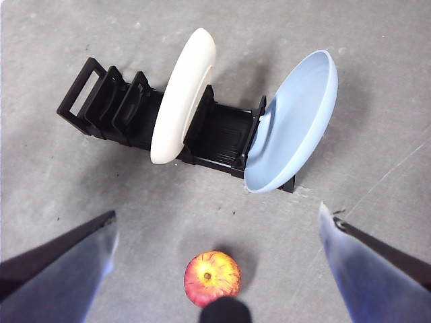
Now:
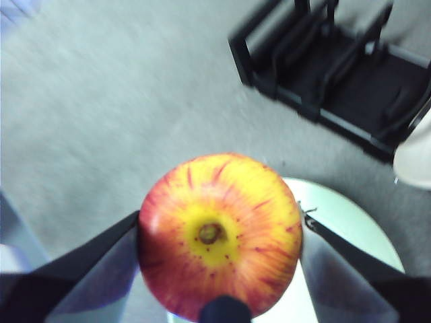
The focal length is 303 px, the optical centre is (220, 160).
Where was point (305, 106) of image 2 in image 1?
[119, 138]
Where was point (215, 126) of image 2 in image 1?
[72, 165]
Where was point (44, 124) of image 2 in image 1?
out of view
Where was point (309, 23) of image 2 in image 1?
[107, 91]
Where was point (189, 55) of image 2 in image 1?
[46, 124]
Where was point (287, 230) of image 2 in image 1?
moved
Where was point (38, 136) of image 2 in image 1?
out of view
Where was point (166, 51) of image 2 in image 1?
[28, 125]
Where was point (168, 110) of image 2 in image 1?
[38, 165]
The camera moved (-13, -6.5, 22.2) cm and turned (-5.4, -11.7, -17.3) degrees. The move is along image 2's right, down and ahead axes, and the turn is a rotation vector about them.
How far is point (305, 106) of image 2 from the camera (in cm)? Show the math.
Same point in image 1: (119, 138)
Lens distortion: small
Without the rotation = (119, 138) rotated by (5.4, 11.7, 17.3) degrees = (197, 92)
Parallax in x = 197 - 305 = -108 px
Pixels from centre = 197 - 220 = -23 px
Depth = (focal length * move right - pixels from centre * move ahead) / parallax = (303 * (-13) - (-23) * 22.2) / (-108) = (-3939 - (-510.6)) / (-108) = -3428.4 / (-108) = 31.7 cm
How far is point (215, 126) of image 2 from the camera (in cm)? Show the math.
Same point in image 1: (72, 165)
Lens distortion: small
Without the rotation = (72, 165) rotated by (5.4, 11.7, 17.3) degrees = (150, 105)
Parallax in x = 150 - 215 = -65 px
Pixels from centre = 150 - 220 = -70 px
Depth = (focal length * move right - pixels from centre * move ahead) / parallax = (303 * (-13) - (-70) * 22.2) / (-65) = (-3939 - (-1554)) / (-65) = -2385 / (-65) = 36.7 cm
